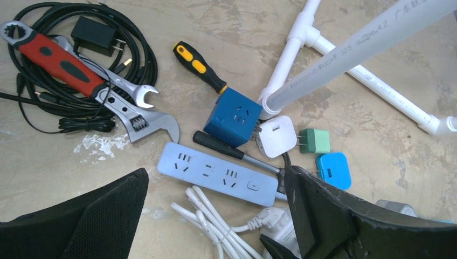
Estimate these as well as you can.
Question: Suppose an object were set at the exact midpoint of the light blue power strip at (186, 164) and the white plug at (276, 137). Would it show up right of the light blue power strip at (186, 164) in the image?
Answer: Yes.

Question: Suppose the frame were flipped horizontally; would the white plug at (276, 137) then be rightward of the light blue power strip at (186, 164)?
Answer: No.

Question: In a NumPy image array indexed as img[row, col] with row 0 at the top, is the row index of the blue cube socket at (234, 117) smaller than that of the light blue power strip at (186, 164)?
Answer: Yes.

